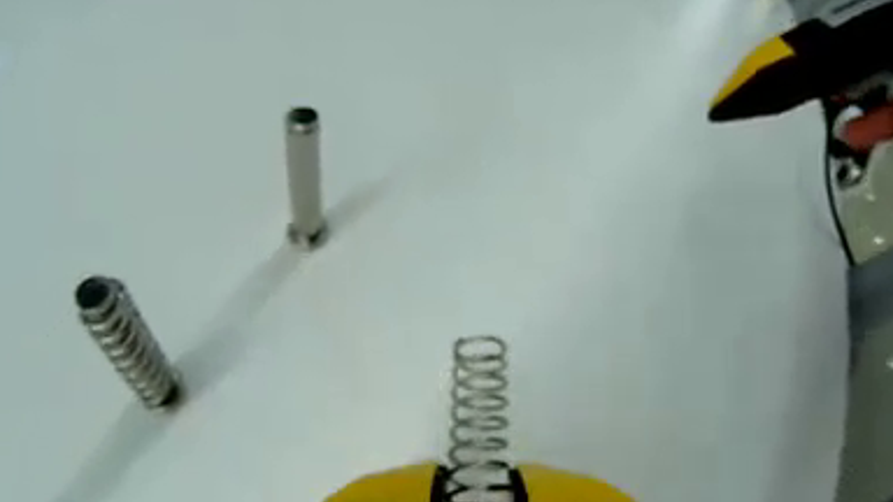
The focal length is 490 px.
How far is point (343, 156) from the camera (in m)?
0.227
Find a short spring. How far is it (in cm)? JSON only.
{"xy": [475, 361], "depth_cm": 16.8}
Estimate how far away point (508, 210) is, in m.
0.222
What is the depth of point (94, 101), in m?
0.223
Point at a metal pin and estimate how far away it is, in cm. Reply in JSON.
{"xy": [310, 228], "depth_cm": 18.2}
